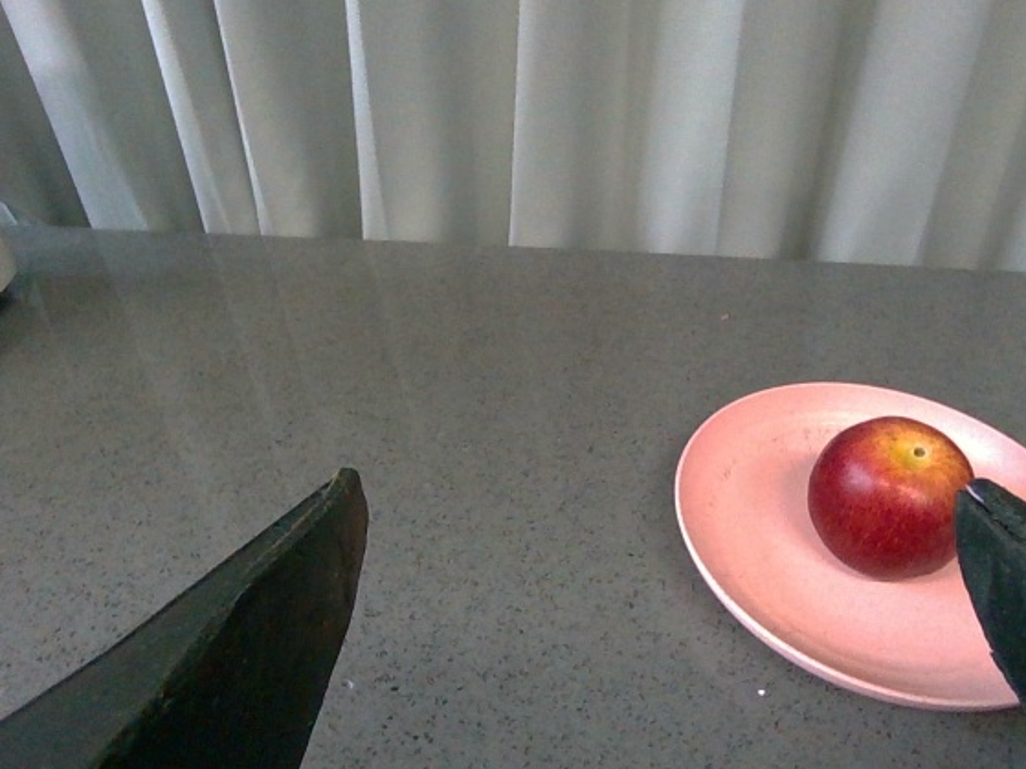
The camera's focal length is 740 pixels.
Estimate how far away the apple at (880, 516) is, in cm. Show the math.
Real span ≈ 8.1 cm
Edge pixels: (866, 574), (906, 419)
Span in pixels = √((906 - 866)² + (574 - 419)²) = 160 px
Depth = focal length × real span / span in pixels = 740 × 8.1 / 160 = 37.5 cm
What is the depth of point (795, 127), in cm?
66.4
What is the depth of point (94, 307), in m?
0.649
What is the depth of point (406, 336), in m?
0.602
